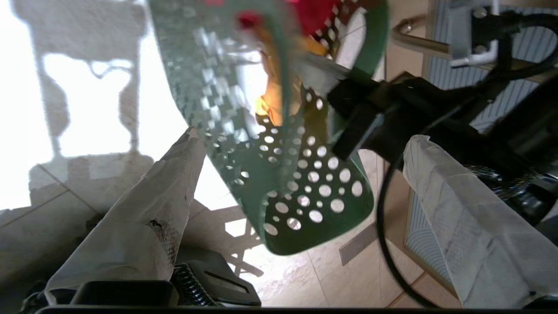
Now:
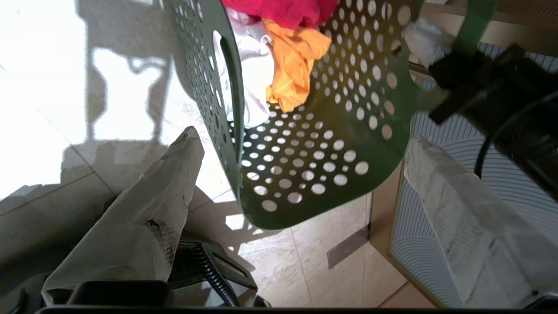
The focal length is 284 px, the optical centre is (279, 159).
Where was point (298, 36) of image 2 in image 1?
moved
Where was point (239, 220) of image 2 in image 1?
[240, 226]
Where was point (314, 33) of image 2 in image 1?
moved
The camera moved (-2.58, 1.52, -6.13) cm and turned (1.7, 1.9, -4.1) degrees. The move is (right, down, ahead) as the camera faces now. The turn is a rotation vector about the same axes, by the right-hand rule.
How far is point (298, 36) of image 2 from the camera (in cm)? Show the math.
Match in image 1: it moved, so can't triangulate
Estimated depth ~ 41.9 cm
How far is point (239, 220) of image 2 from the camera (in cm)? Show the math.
Match in image 1: (240, 226)
Lens distortion: small
Without the rotation = (240, 226) rotated by (-1.7, -1.9, 4.1) degrees = (225, 232)
Disparity in x = 225 - 239 = -14 px
Pixels from centre = 225 - 279 = -54 px
Depth = (focal length * move right - pixels from centre * move ahead) / disparity = (284 * (-2.58) - (-54) * (-6.13)) / (-14) = (-732.72 - 331.02) / (-14) = -1063.74 / (-14) = 76.0 cm
